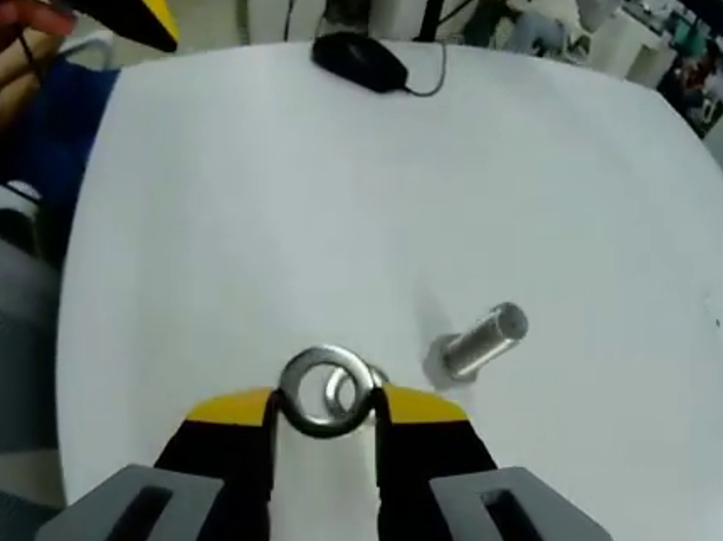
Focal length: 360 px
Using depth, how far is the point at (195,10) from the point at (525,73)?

About 273.6 centimetres, straight-line.

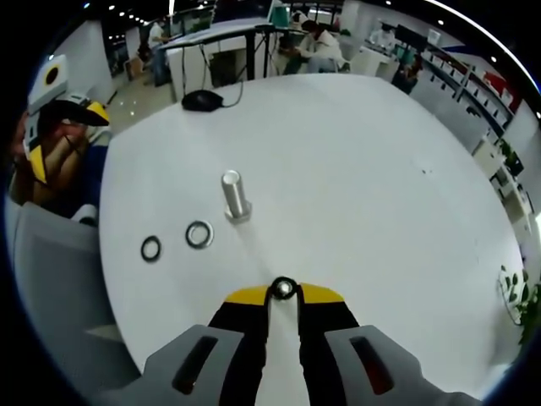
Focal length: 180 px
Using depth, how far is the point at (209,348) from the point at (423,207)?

About 34.3 centimetres, straight-line.

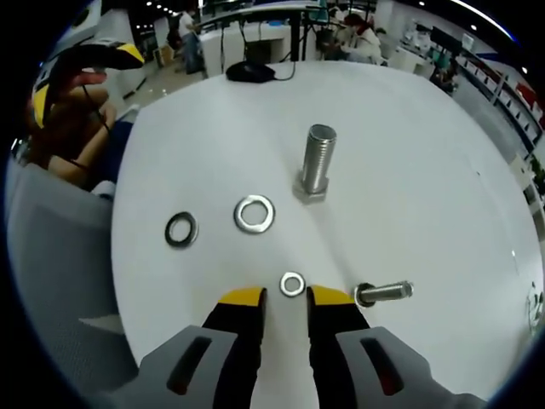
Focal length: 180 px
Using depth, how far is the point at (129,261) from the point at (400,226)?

About 27.2 centimetres, straight-line.

